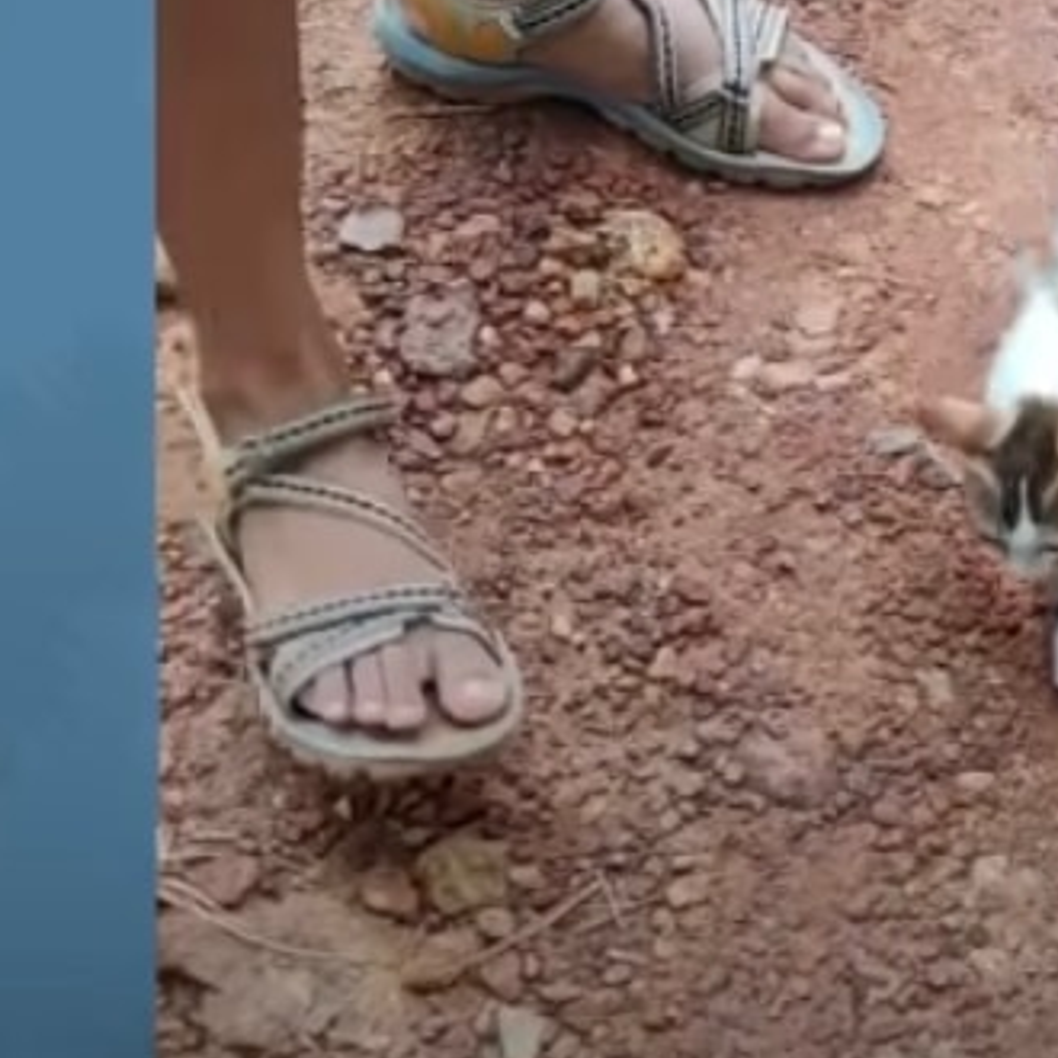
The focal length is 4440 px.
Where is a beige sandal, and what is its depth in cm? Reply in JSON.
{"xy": [344, 617], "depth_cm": 189.3}
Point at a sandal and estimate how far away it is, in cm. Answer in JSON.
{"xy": [674, 120], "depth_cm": 196.3}
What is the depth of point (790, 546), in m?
1.929
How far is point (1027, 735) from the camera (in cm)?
191.5
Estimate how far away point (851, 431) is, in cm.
195.2
